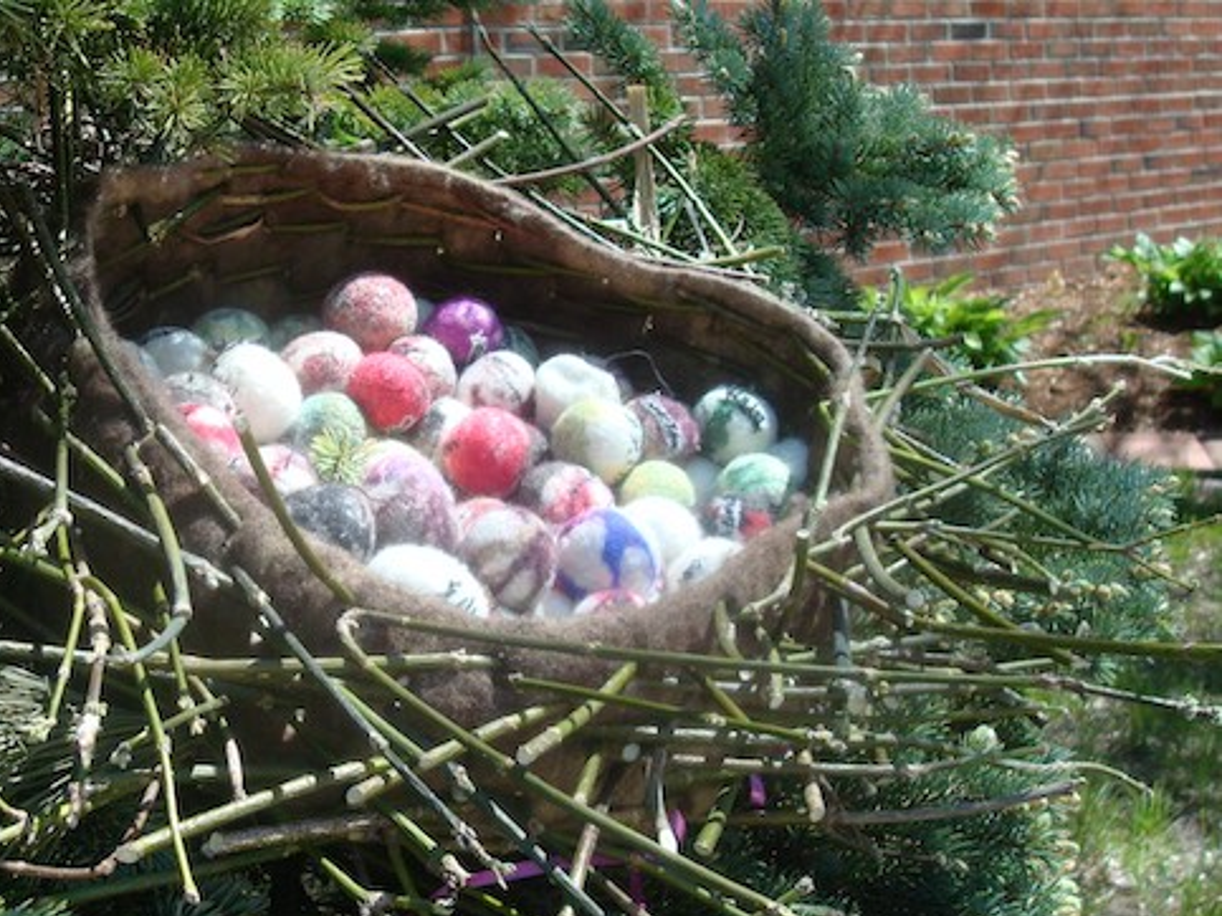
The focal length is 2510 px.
1. Give me the longest visible dimension of the pile of felted balls seen at (476, 449). Report lengths in meters. A rough figure will do.
0.4
2. how far the pile of felted balls seen at (476, 449) from the multicolored felted ball seen at (431, 575)
Report lengths in meters. A rough figure will do.
0.2
3. Okay, and how long is the large woven basket seen at (530, 284)? Report lengths in meters. A rough figure will do.
0.5
